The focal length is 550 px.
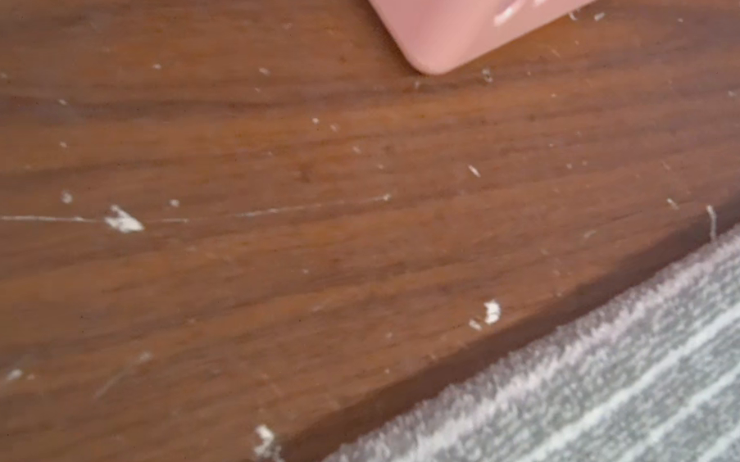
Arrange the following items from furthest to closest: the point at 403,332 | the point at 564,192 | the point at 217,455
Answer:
1. the point at 564,192
2. the point at 403,332
3. the point at 217,455

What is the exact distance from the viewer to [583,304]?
5.42 inches

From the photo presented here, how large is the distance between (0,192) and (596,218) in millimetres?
139

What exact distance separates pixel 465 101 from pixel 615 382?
0.249 ft

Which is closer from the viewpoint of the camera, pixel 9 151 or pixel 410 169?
pixel 9 151

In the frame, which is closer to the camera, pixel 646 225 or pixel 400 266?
pixel 400 266

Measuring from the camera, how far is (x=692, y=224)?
0.528 feet

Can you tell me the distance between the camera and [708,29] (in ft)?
0.651

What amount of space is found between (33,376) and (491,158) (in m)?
0.112

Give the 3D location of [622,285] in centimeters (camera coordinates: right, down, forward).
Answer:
(6.6, 1.4, 14.3)

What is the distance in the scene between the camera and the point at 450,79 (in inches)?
5.91

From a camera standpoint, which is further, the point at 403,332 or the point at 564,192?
the point at 564,192

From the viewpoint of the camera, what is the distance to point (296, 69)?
0.449ft

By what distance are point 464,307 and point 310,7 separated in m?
0.080

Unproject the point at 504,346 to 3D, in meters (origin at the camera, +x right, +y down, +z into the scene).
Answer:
(0.032, 0.026, 0.128)

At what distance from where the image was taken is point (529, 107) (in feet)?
0.513

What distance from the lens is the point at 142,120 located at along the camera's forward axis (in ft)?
0.394

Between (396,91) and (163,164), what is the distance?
0.060m

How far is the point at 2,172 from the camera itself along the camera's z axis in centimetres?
10.7

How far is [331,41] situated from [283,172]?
3.7cm

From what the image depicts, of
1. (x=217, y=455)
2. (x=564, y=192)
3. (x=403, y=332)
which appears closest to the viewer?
(x=217, y=455)

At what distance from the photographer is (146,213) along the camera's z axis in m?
0.114

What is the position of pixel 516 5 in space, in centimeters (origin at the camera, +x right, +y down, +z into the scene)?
(3.3, -4.7, 13.0)
